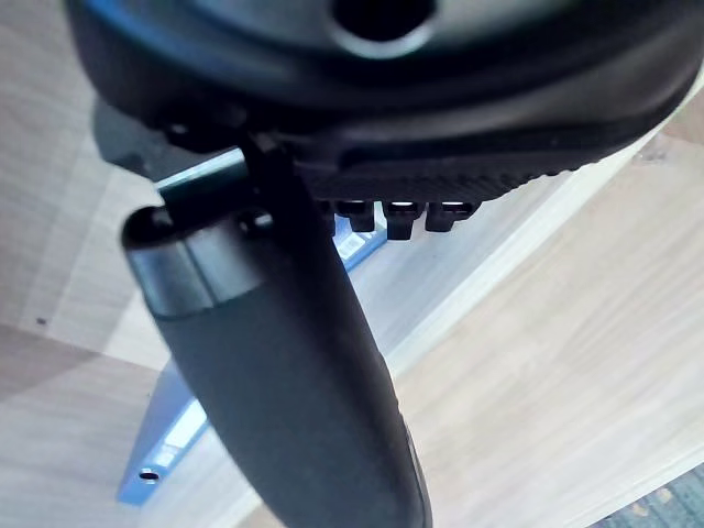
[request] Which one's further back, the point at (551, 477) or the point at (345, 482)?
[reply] The point at (551, 477).
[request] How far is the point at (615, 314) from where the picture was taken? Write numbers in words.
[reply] Forty-six centimetres.
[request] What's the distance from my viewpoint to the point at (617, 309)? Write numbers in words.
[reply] Forty-six centimetres.
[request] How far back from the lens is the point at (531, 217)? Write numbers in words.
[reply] Fourteen centimetres.
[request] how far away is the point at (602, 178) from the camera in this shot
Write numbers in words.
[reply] Thirteen centimetres.
